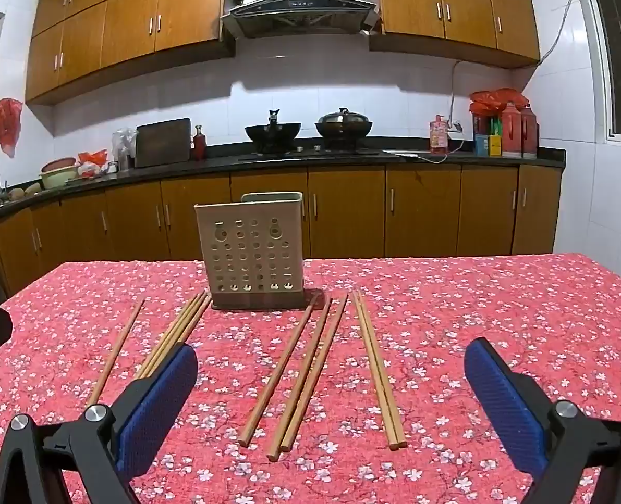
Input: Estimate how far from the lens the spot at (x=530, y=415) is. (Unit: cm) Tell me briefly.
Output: About 5.9 cm.
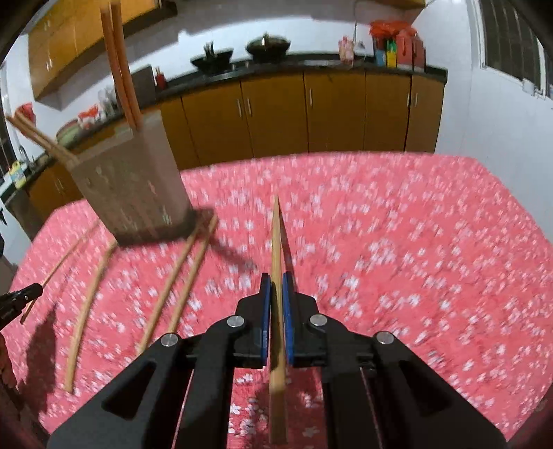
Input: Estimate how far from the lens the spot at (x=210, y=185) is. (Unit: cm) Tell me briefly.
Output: About 32.8 cm.
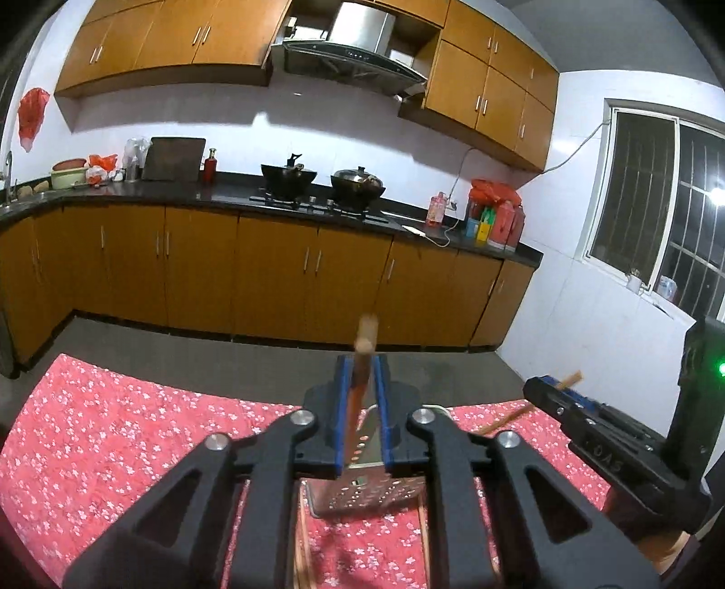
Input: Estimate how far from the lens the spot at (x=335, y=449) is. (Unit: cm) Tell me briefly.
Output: About 6.9 cm.
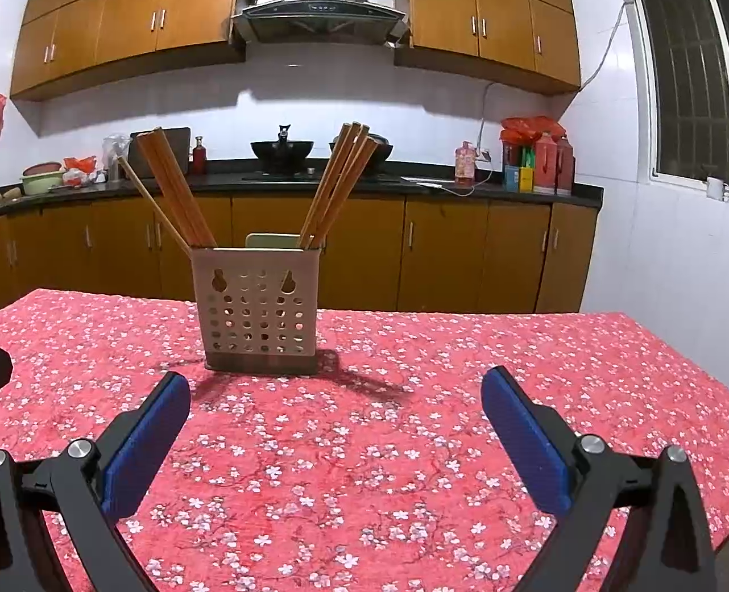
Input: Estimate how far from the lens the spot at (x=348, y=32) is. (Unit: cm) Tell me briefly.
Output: About 150.0 cm.
